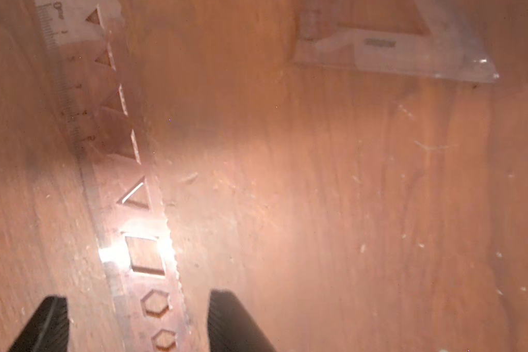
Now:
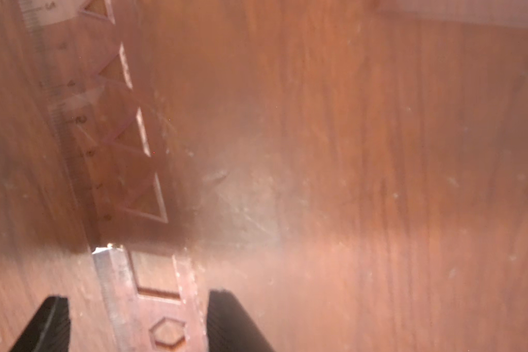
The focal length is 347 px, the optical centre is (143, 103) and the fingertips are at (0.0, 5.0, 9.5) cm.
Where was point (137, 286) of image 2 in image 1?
[131, 265]
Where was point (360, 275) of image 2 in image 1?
[297, 251]
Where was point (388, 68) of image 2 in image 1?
[304, 100]
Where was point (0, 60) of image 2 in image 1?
[33, 97]
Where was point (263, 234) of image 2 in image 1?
[224, 221]
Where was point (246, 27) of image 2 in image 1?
[206, 73]
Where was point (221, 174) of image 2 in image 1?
[192, 177]
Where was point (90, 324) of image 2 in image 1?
[95, 298]
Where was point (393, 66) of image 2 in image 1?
[307, 99]
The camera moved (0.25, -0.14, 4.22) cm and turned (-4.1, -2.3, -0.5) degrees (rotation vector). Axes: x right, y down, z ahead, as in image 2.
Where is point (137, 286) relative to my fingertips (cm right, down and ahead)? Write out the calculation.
Match in image 1: (131, 265)
Lens distortion: small
With the camera's turn undone = (131, 265) rotated by (4.1, 2.3, 0.5) degrees = (144, 236)
Disparity in y = 236 - 286 = -50 px
Pixels from centre = 236 - 103 = 133 px
Depth = (focal length · move down - pixels from centre · move ahead) / disparity = (347 · (-0.14) - 133 · 4.22) / (-50) = (-48.58 - 561.26) / (-50) = -609.84 / (-50) = 12.2 cm
Right of the camera ≈ -0.2 cm
Down from the camera ≈ 6.0 cm
From the fingertips = (right, down, depth) - fingertips = (-0.2, 6.0, 12.2) - (0.0, 5.0, 9.5) = (-0.2, 1.0, 2.7) cm
Between the fingers? no
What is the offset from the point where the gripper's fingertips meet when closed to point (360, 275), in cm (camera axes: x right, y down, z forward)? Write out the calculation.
Match in image 1: (297, 251)
Lens distortion: small
With the camera's turn undone = (297, 251) rotated by (4.1, 2.3, 0.5) degrees = (308, 226)
Disparity in x = 308 - 360 = -52 px
Pixels from centre = 308 - 143 = 165 px
Depth = (focal length · move right - pixels from centre · move ahead) / disparity = (347 · 0.25 - 165 · 4.22) / (-52) = (86.75 - 696.3) / (-52) = -609.55 / (-52) = 11.7 cm
Right of the camera ≈ 7.4 cm
Down from the camera ≈ 5.4 cm
From the fingertips = (right, down, depth) - fingertips = (7.4, 5.4, 11.7) - (0.0, 5.0, 9.5) = (7.4, 0.4, 2.2) cm
Between the fingers? no
